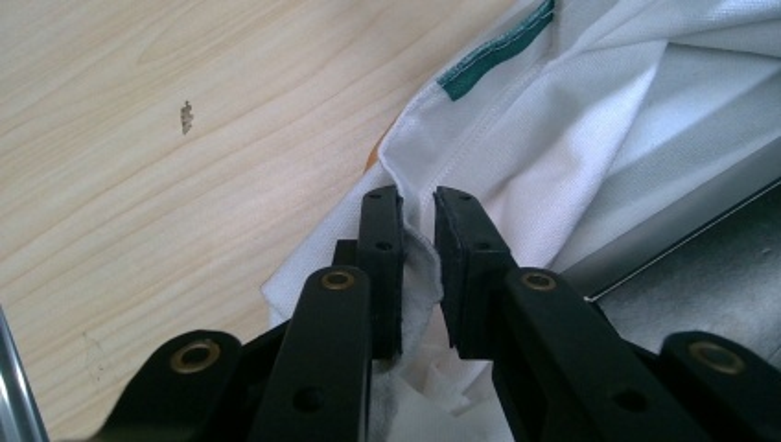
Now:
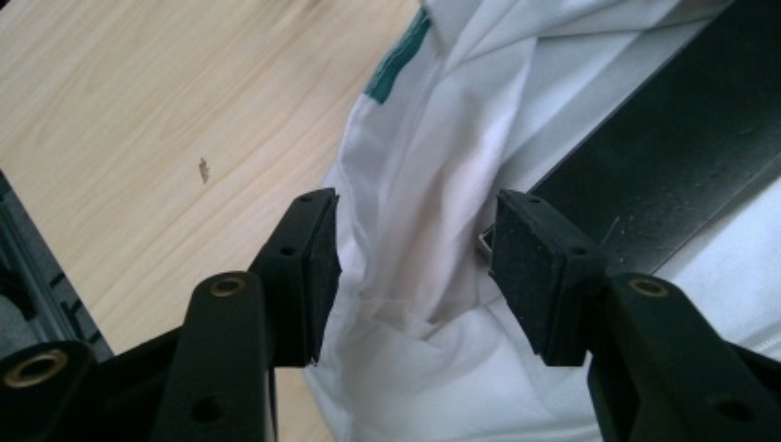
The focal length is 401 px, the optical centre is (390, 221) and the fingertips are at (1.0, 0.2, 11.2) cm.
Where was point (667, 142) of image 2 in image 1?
out of view
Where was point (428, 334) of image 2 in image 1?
[460, 409]
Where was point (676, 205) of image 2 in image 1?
out of view
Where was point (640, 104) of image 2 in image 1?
out of view
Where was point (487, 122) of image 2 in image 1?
[585, 133]
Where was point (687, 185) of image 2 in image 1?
out of view
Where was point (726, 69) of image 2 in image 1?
out of view
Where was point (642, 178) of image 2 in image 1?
out of view
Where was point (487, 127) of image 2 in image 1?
[586, 141]
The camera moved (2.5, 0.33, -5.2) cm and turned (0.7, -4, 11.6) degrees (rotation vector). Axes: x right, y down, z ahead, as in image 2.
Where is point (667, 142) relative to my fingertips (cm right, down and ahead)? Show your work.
Same point in image 1: out of view, so can't triangulate
Estimated depth: about 13.8 cm
Right of the camera = (x - centre x) * depth / focal length = (667 - 390) * 13.8 / 401 = 9.5 cm
Down from the camera = (y - centre y) * depth / focal length = (142 - 221) * 13.8 / 401 = -2.7 cm
From the fingertips = (right, down, depth) - fingertips = (9.5, -2.7, 13.8) - (1.0, 0.2, 11.2) = (8.5, -2.9, 2.6) cm
Between the fingers? no
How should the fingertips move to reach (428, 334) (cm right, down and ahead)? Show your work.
Same point in image 1: (460, 409)
Lens distortion: small
With the camera's turn undone = (460, 409) rotated by (-0.7, 4, -11.6) degrees = (528, 397)
Parallax in x = 528 - 428 = 100 px
Pixels from centre = 528 - 390 = 138 px
Depth = (focal length * move right - pixels from centre * move ahead) / parallax = (401 * 2.5 - 138 * (-5.2)) / 100 = (1002.5 - (-717.6)) / 100 = 1720.1 / 100 = 17.2 cm
Right of the camera = (x - centre x) * depth / focal length = (428 - 390) * 17.2 / 401 = 1.6 cm
Down from the camera = (y - centre y) * depth / focal length = (334 - 221) * 17.2 / 401 = 4.8 cm
From the fingertips = (right, down, depth) - fingertips = (1.6, 4.8, 17.2) - (1.0, 0.2, 11.2) = (0.6, 4.6, 6.0) cm
Between the fingers? no
